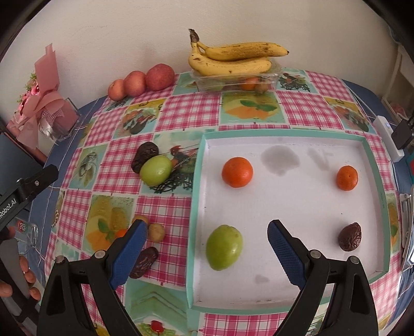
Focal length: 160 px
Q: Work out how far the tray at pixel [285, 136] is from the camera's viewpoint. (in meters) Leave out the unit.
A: 0.208
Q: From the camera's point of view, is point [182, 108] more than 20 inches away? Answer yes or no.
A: no
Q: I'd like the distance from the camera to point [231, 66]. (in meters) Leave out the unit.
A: 0.243
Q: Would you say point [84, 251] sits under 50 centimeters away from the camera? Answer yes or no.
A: yes
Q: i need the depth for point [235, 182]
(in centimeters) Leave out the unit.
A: 18.7
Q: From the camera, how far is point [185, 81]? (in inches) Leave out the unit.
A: 14.3
